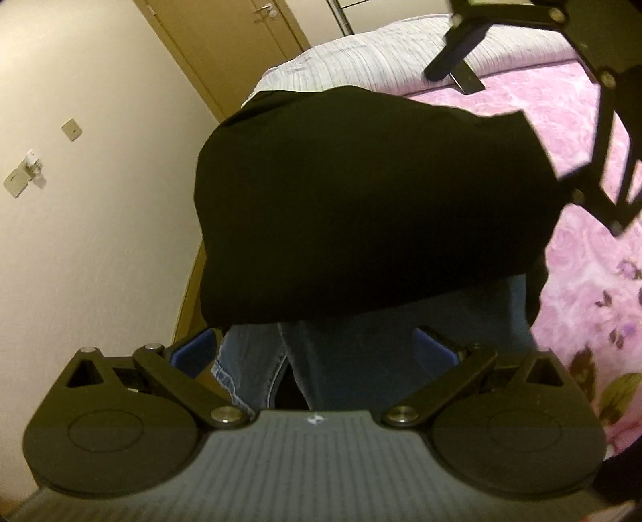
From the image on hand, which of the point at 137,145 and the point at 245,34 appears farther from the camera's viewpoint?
the point at 245,34

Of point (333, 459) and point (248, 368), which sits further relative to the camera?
point (248, 368)

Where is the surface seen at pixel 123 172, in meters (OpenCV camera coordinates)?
(-0.802, -0.361, 1.026)

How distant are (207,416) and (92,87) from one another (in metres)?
1.480

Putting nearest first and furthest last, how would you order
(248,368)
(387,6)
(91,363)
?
(91,363) < (248,368) < (387,6)

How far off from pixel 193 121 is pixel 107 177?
86.9 centimetres

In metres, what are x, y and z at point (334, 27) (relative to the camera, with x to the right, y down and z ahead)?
(0.113, -1.561, 1.589)

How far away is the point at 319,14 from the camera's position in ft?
4.984

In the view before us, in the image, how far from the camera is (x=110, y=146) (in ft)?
3.188

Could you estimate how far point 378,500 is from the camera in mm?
37

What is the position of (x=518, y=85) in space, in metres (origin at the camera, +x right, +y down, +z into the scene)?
(0.563, -0.489, 0.601)

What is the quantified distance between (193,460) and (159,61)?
208.4 centimetres

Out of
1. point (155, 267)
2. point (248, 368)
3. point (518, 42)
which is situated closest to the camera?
point (248, 368)

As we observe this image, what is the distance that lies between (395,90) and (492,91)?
10.98 inches

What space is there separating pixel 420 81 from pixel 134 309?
119.4cm

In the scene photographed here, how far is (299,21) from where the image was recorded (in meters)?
1.548

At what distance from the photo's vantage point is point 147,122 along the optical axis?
48.00 inches

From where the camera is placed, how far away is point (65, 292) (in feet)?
2.222

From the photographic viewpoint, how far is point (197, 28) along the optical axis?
147.6 centimetres

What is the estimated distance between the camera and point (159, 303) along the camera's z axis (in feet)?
3.513

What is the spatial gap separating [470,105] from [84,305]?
1.243 m

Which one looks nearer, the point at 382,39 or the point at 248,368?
the point at 248,368

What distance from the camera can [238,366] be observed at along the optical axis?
236 mm
